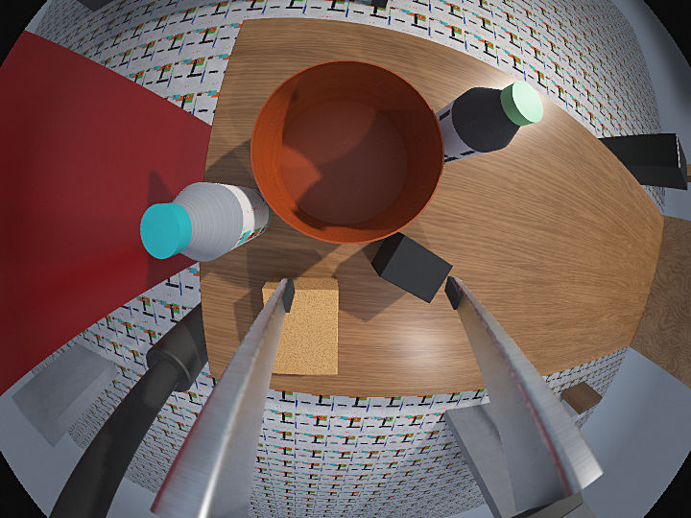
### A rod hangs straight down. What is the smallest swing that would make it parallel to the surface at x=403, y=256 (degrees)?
~90 deg

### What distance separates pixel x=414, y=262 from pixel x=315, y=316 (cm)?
~11.5 cm

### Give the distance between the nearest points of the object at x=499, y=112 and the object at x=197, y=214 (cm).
~17.9 cm

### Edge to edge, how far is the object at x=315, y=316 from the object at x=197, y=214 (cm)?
~5.0 cm

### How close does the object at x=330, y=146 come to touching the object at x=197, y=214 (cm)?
~1.4 cm

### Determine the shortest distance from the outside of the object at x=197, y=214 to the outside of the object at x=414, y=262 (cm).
~12.5 cm

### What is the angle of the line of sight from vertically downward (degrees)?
~14 deg

